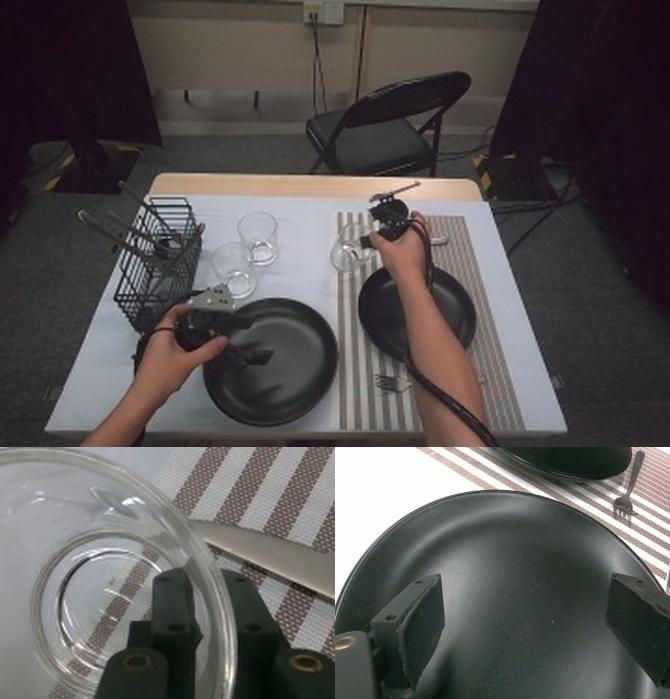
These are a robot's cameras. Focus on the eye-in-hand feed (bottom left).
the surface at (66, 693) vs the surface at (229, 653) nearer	surface at (229, 653)
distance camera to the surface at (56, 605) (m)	0.168
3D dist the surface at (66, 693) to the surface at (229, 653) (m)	0.104
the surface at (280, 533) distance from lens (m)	0.178
